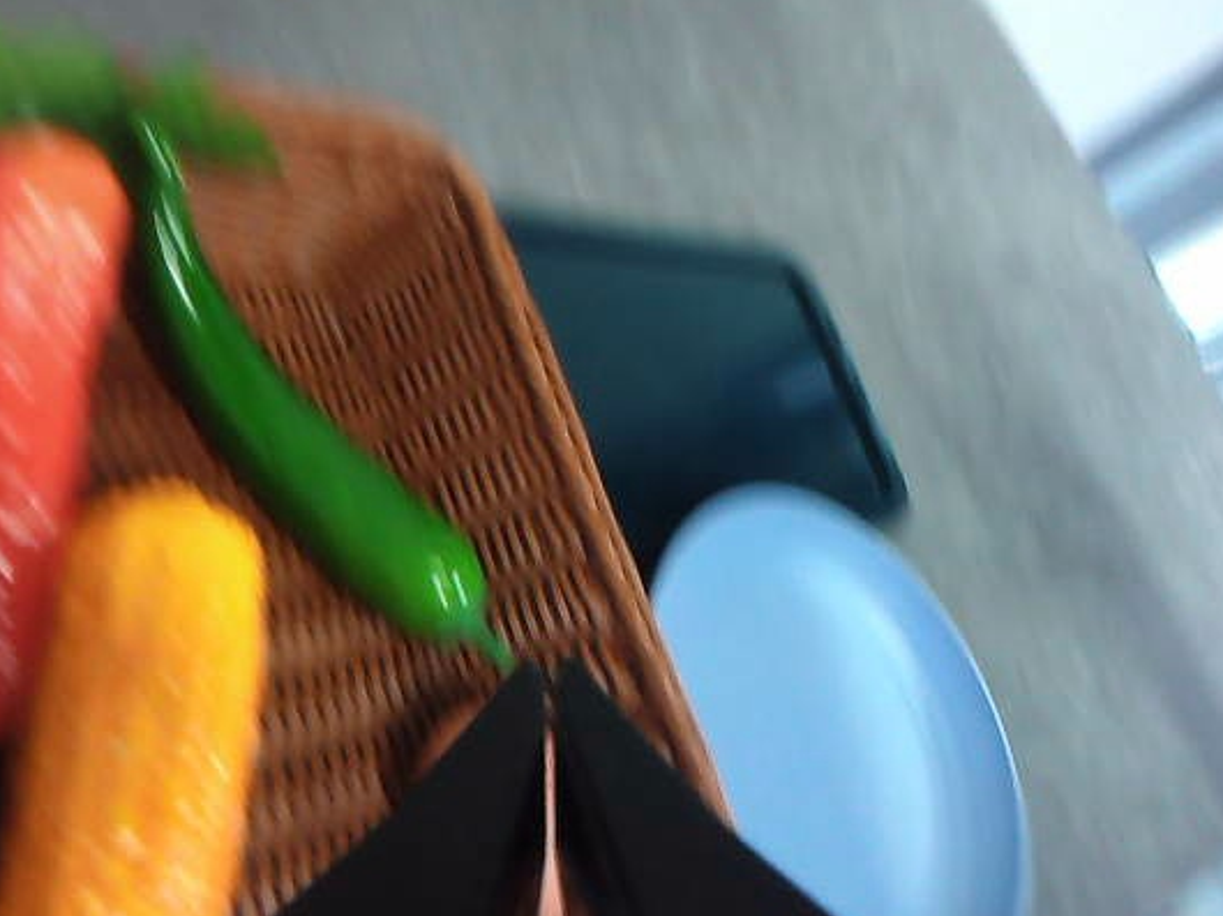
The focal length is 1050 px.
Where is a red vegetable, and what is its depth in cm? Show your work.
Location: (38, 204)
Endpoints: (34, 677), (38, 128)
Apparent size = √((38 - 34)² + (677 - 128)²) = 549 px
True size ≈ 12.9 cm
Distance = focal length · true size / apparent size = 1050 · 12.9 / 549 = 24.7 cm
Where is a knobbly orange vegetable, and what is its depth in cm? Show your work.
Location: (125, 827)
Endpoints: (30, 722), (250, 764)
Apparent size = √((250 - 30)² + (764 - 722)²) = 224 px
True size ≈ 4.4 cm
Distance = focal length · true size / apparent size = 1050 · 4.4 / 224 = 20.6 cm
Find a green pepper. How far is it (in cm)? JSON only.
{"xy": [381, 541], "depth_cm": 28.4}
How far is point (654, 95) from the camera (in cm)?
57.6
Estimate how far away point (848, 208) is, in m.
0.656
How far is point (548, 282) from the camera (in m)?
0.439
